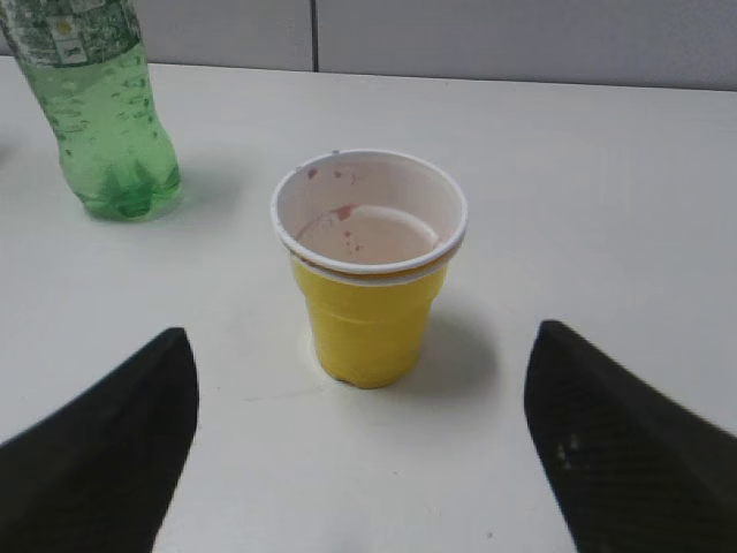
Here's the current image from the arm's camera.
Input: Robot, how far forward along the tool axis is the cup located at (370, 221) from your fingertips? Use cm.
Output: Approximately 13.0cm.
